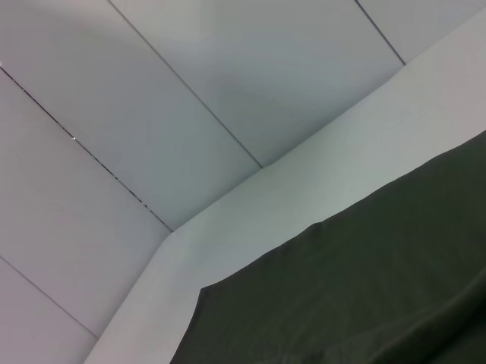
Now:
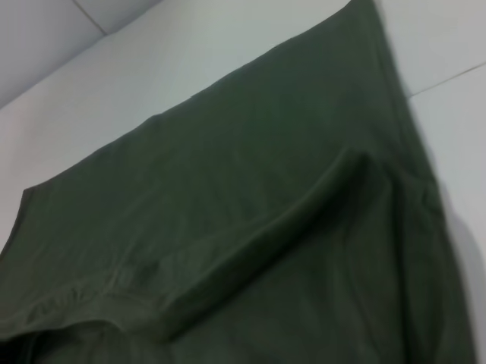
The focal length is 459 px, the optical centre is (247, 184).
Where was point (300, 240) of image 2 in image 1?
[465, 331]
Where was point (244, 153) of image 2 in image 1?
[403, 253]
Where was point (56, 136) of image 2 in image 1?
[228, 244]
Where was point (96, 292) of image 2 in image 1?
out of view
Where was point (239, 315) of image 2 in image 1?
out of view
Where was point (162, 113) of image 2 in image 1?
[321, 221]
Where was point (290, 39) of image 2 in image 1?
[444, 153]
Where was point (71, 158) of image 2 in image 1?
[240, 262]
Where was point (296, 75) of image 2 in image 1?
[452, 183]
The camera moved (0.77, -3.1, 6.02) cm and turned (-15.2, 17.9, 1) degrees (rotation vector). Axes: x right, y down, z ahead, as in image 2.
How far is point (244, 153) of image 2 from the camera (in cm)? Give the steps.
Same point in image 1: (403, 253)
Lens distortion: small
Corrected for the turn = (403, 253) rotated by (15.2, -17.9, -1) degrees = (253, 128)
Disparity in y = 128 - 153 = -25 px
Pixels from centre = 128 - 184 = -56 px
Depth = (focal length * move down - pixels from centre * move ahead) / disparity = (459 * (-3.1) - (-56) * 6.02) / (-25) = (-1422.9 - (-337.12)) / (-25) = -1085.78 / (-25) = 43.4 cm
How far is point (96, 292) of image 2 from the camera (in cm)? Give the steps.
Same point in image 1: out of view, so can't triangulate
Depth: about 42.1 cm
